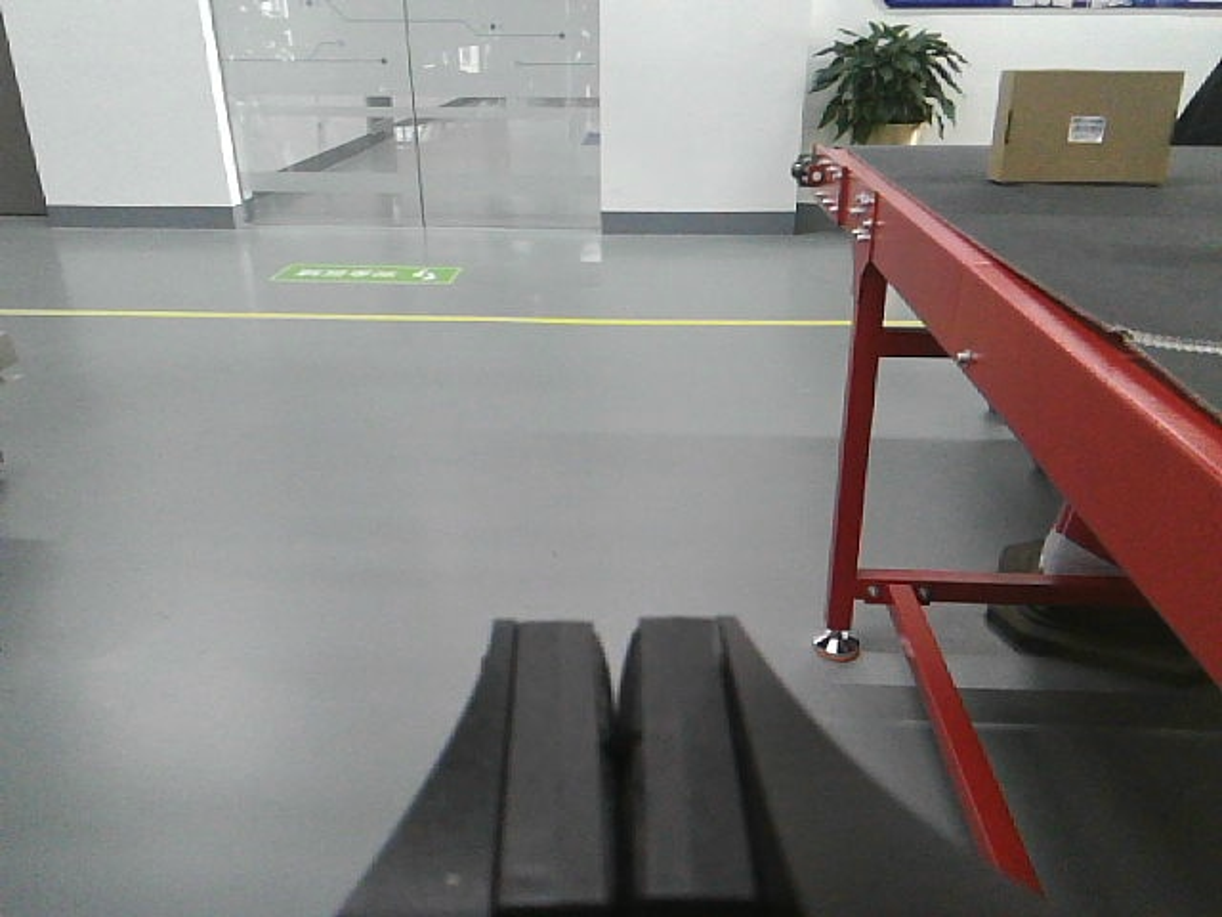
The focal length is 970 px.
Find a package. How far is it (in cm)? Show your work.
Location: (1072, 125)
Endpoints: (1084, 181), (1086, 70)
Span in the image = sqrt((1086 - 1084)^2 + (181 - 70)^2) = 111 px
Physical span ≈ 15.4 cm
Distance = focal length * physical span / span in the image = 970 * 15.4 / 111 = 134.6 cm
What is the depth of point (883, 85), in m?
3.982
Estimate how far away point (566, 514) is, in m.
2.009
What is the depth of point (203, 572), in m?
1.822
